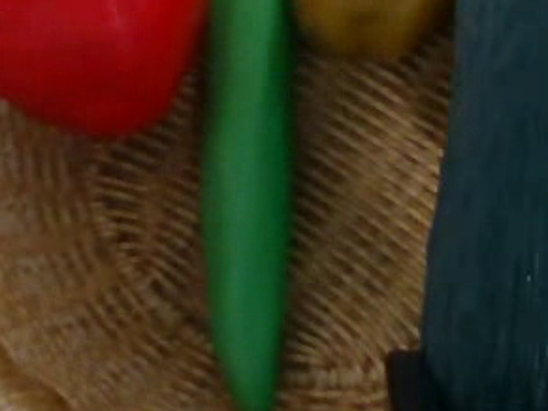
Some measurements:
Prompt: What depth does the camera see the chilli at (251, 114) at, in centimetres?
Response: Somewhere near 35.1 cm.

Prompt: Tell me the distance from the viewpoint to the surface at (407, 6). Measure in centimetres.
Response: Depth: 33.1 cm.

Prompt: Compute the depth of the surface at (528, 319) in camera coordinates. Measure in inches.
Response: 6.6 in from the camera.

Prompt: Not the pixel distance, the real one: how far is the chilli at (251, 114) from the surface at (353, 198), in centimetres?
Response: Just about 4.2 cm.

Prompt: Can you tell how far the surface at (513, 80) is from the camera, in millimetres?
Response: Depth: 165 mm.

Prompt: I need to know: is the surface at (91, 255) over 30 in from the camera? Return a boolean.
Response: false

